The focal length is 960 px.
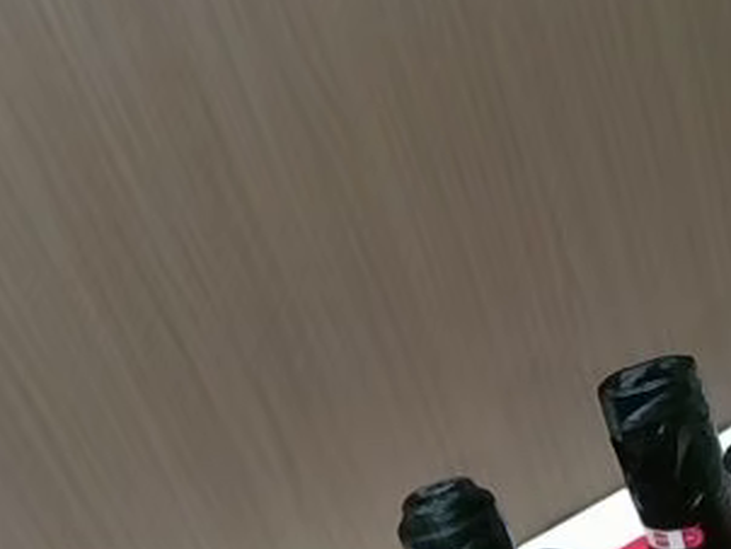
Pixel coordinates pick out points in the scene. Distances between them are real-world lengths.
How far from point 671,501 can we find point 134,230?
30.9cm

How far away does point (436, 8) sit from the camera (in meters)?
0.56

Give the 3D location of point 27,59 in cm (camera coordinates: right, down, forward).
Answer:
(-16.2, -10.5, 50.4)

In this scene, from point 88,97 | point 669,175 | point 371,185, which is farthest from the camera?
point 669,175

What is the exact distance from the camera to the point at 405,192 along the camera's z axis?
56.8 cm

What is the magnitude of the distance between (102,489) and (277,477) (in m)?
0.09

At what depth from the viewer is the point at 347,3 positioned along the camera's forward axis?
0.54m

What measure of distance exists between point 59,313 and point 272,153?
0.14m

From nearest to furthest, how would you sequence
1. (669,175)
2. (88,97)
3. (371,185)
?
1. (88,97)
2. (371,185)
3. (669,175)

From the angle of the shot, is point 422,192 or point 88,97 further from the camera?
point 422,192

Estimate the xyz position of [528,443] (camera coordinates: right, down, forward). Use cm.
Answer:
(10.7, 11.1, 61.7)

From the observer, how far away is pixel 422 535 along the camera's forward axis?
0.38 m

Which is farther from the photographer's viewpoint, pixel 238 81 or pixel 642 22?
pixel 642 22

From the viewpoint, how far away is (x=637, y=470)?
401 mm

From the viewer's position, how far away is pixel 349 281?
0.57 m

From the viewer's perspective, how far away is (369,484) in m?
0.59

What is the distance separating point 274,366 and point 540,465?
0.631 ft

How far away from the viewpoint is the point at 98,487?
0.54 m

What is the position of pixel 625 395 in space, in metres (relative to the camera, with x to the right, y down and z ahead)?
(0.112, 0.052, 0.401)

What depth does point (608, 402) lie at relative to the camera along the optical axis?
0.41 meters

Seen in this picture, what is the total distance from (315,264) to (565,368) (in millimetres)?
181

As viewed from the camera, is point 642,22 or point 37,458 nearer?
point 37,458

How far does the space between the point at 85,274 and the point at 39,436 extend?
0.09 meters
